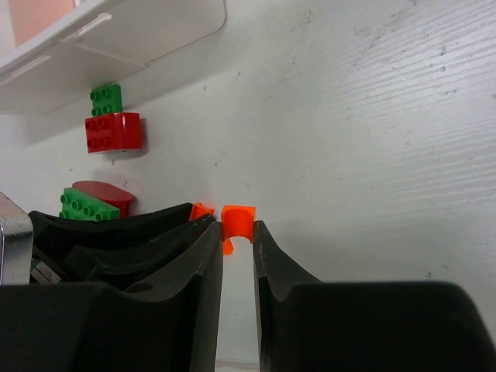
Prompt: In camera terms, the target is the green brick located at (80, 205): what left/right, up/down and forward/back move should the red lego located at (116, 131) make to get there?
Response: left 1.2 inches, down 2.5 inches and back 0.2 inches

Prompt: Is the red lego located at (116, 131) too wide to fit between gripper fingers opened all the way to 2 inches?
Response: no

